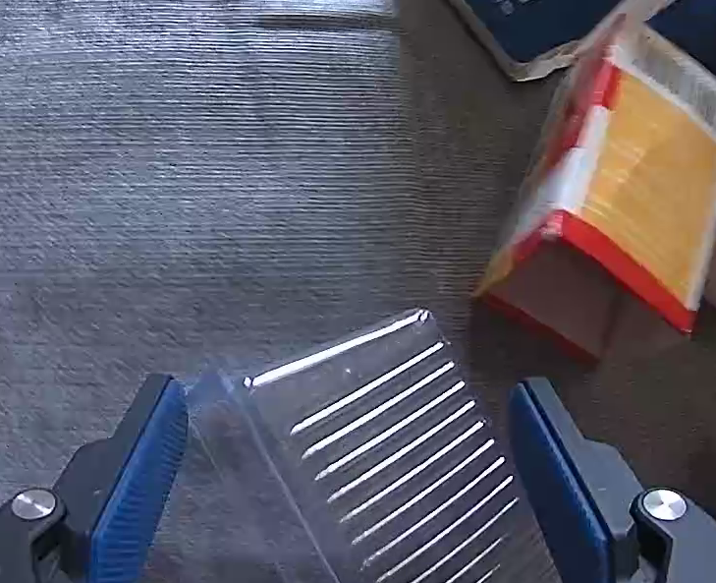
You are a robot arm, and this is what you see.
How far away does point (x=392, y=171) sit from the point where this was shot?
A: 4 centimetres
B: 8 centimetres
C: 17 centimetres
C
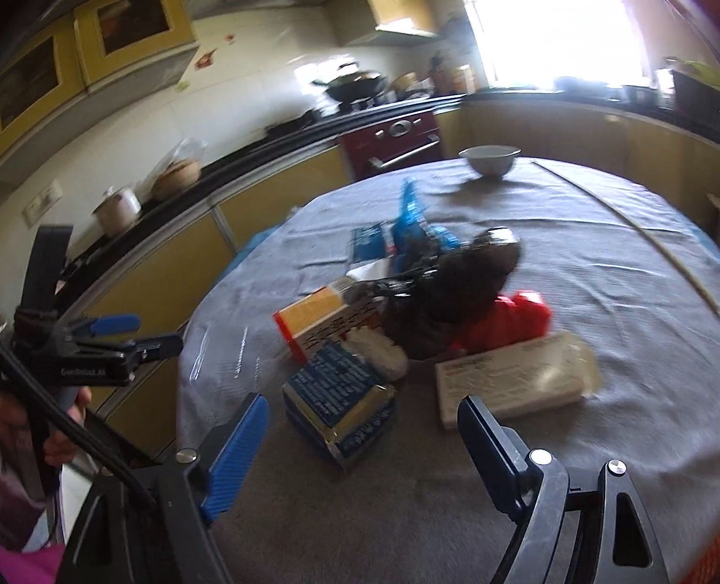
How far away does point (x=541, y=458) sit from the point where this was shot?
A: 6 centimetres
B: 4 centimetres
A
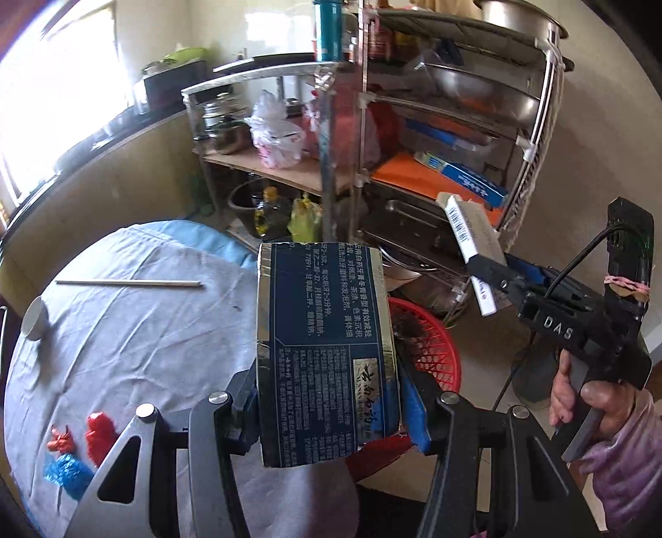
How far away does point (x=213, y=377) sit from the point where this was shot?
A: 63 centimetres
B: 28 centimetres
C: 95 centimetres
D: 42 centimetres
B
